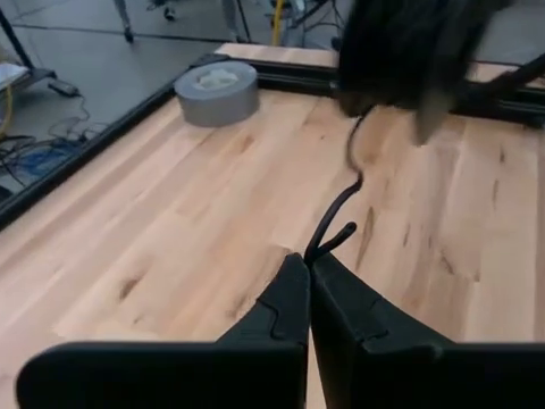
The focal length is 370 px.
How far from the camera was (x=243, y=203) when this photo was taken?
1.478 feet

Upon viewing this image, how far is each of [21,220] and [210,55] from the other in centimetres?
47.1

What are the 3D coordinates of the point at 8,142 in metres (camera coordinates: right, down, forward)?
(-1.511, -0.354, 2.076)

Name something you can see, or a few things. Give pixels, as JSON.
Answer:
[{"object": "cord", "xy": [334, 209]}]

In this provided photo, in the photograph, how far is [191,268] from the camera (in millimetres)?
386

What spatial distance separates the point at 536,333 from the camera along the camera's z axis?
30.0cm

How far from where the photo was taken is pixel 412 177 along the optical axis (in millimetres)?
453

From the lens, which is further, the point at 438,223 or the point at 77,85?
the point at 77,85

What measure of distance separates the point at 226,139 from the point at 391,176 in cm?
24.7

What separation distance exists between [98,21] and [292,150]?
3.72m

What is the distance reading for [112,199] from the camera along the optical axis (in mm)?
484

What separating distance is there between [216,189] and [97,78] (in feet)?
8.43

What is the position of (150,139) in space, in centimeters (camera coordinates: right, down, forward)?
(-19.4, -10.4, 58.3)

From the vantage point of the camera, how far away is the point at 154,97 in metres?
0.65

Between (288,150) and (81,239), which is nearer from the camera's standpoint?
(81,239)

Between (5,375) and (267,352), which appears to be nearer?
(267,352)

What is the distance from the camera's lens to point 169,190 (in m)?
0.49

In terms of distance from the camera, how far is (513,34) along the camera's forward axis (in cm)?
237.7
